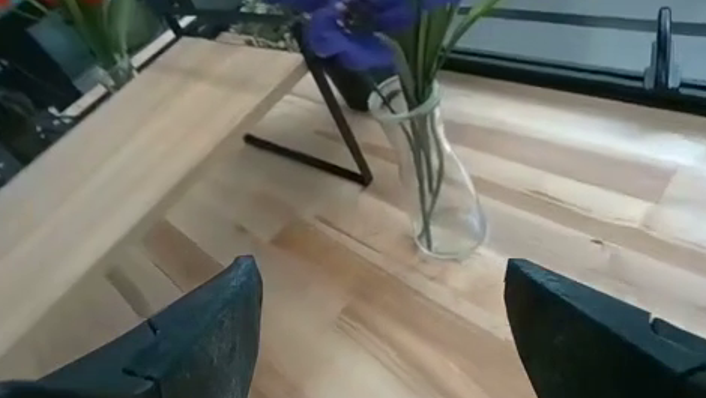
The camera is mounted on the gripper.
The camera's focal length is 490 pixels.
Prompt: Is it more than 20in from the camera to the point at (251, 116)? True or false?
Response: false

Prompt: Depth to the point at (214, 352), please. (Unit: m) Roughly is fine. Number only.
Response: 0.08

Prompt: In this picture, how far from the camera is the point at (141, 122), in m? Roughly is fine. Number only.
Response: 0.40

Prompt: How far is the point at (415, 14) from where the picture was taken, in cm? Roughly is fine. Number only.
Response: 24

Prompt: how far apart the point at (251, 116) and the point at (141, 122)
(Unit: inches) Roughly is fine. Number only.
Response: 5

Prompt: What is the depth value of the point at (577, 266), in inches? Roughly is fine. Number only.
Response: 14

